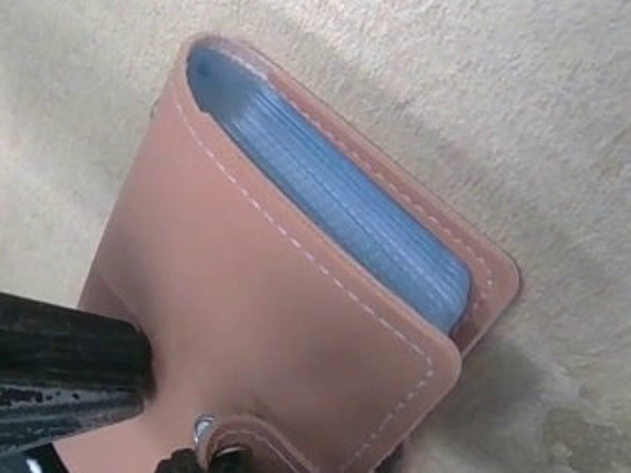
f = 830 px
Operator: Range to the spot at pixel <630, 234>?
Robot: Depth: 5 inches.
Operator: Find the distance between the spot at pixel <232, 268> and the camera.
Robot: 5 inches.
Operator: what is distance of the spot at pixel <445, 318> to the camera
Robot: About 5 inches from the camera.
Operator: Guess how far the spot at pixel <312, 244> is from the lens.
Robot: Looks like 5 inches.
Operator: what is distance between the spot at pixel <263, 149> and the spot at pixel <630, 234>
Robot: The distance is about 2 inches.
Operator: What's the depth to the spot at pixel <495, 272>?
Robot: It's 5 inches away.
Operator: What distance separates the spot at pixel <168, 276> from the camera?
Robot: Its depth is about 6 inches.
